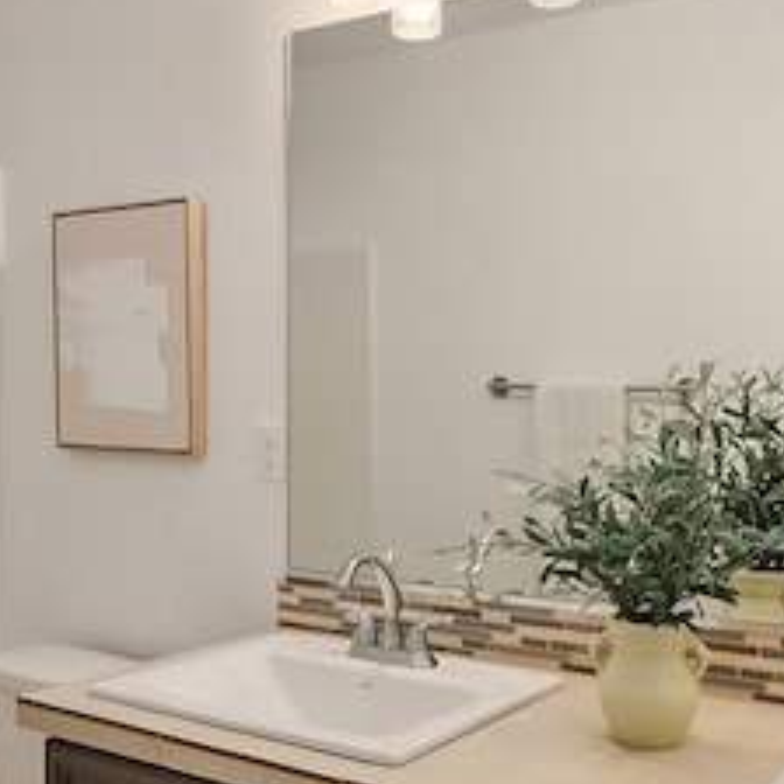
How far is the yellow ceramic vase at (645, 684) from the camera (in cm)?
139.1
